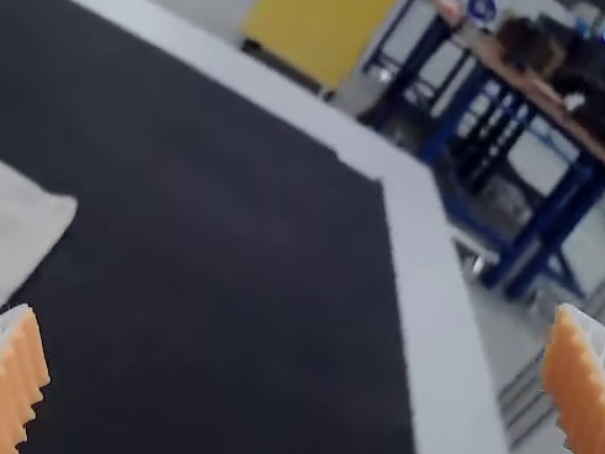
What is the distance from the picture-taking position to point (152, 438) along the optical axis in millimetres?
351

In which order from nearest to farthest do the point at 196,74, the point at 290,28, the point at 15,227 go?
1. the point at 15,227
2. the point at 196,74
3. the point at 290,28

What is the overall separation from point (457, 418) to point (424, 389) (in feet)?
0.134

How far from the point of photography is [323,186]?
818 millimetres

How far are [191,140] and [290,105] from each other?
34.3cm

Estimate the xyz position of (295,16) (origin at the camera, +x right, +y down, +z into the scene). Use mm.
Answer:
(-32, -1005, 3126)

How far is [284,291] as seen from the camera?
22.34 inches

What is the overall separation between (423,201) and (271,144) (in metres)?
0.299

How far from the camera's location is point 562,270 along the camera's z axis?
337.9 centimetres

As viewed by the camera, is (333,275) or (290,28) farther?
(290,28)

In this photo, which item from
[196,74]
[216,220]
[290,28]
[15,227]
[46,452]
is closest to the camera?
[46,452]

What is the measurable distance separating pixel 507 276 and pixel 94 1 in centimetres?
273.0

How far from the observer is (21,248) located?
406 mm

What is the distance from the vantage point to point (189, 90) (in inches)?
32.17

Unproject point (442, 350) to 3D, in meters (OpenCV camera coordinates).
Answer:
(0.139, 0.122, 0.651)

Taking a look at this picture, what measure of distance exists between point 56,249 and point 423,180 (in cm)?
78.2

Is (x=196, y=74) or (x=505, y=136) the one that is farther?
(x=505, y=136)

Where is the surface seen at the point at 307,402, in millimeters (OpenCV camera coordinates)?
(4, 122, 460)

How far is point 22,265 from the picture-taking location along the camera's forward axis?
0.394 meters

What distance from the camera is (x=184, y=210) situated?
22.74 inches

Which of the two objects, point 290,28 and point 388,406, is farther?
point 290,28

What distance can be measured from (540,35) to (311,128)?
2.184 metres

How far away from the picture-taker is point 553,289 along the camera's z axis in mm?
3405
